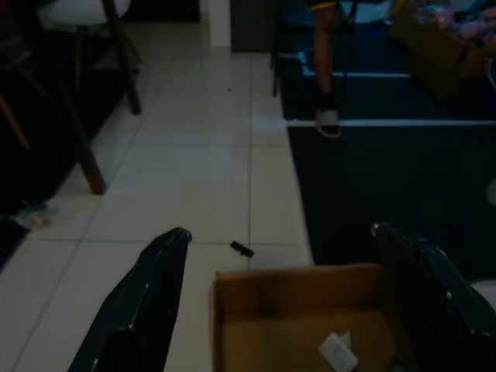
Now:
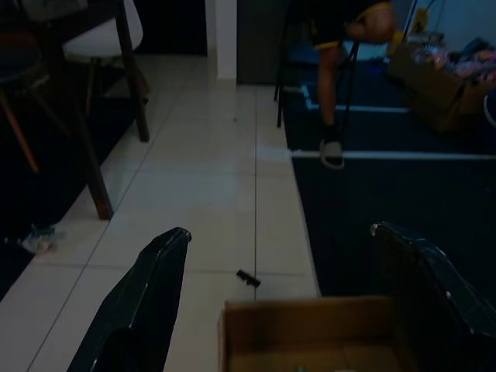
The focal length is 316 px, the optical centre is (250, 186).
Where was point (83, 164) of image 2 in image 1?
[71, 139]
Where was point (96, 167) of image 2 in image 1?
[86, 143]
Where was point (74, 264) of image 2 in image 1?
[69, 239]
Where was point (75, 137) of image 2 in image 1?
[60, 111]
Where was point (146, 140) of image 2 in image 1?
[139, 113]
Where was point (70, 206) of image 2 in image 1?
[63, 182]
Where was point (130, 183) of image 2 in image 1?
[123, 157]
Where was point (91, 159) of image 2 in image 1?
[79, 133]
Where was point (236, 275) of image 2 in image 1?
[230, 246]
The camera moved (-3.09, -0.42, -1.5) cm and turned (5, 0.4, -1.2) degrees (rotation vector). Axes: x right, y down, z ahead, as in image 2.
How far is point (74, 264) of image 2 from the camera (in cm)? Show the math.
Match in image 1: (69, 239)
Lens distortion: small
With the camera's turn undone = (69, 239) rotated by (-5, -0.4, 1.2) degrees = (61, 264)
Parallax in x = 61 - 74 = -13 px
Pixels from centre = 61 - 250 = -189 px
Depth = (focal length * move right - pixels from centre * move ahead) / parallax = (316 * (-3.09) - (-189) * (-1.5)) / (-13) = (-976.44 - 283.5) / (-13) = -1259.94 / (-13) = 96.9 cm
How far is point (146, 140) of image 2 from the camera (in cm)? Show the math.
Match in image 1: (139, 113)
Lens distortion: small
With the camera's turn undone = (139, 113) rotated by (-5, -0.4, 1.2) degrees = (140, 139)
Parallax in x = 140 - 146 = -6 px, too small to triangulate
Estimated depth ≈ 154.5 cm
